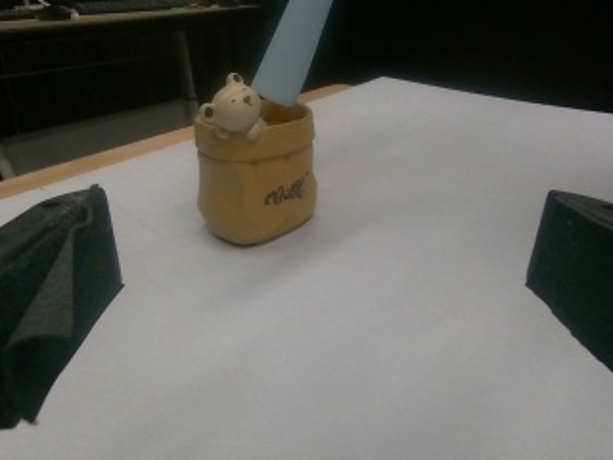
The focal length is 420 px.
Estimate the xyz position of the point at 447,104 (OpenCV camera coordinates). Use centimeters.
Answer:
(26.2, -23.4, 77.4)

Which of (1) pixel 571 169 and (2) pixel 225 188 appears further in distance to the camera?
(1) pixel 571 169

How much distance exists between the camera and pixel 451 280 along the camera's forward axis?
0.355 metres

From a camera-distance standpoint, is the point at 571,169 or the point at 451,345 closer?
the point at 451,345

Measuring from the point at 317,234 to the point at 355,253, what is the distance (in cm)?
5.0

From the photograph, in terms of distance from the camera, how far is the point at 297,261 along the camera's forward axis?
1.254 ft

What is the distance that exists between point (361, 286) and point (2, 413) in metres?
0.302

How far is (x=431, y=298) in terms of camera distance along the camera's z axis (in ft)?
1.107

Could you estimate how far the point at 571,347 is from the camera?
0.290m

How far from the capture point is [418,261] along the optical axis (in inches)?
14.88

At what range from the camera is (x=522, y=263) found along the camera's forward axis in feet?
1.225

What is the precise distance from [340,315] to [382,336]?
3.7cm

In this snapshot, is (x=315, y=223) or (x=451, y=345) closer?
(x=451, y=345)

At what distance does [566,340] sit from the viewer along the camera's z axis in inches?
11.67

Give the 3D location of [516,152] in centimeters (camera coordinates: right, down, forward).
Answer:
(29.2, -10.8, 58.0)

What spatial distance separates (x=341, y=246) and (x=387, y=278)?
0.062m

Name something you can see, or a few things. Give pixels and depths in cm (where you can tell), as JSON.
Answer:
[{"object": "bear", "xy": [232, 100], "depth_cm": 32.9}, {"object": "blue handle", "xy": [294, 46]}]

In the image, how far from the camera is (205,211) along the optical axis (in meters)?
0.399
